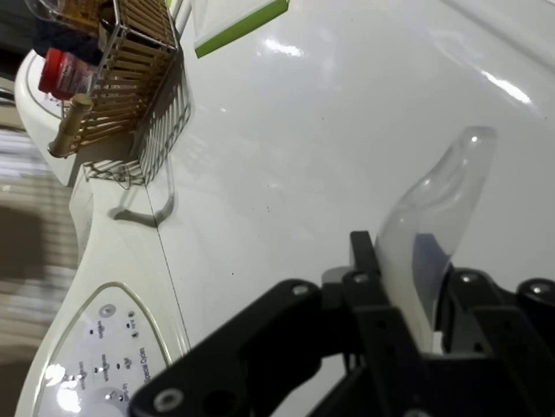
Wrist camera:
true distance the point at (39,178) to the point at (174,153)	68.9 cm
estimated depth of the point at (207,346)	9.9 cm
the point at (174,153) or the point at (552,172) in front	the point at (552,172)
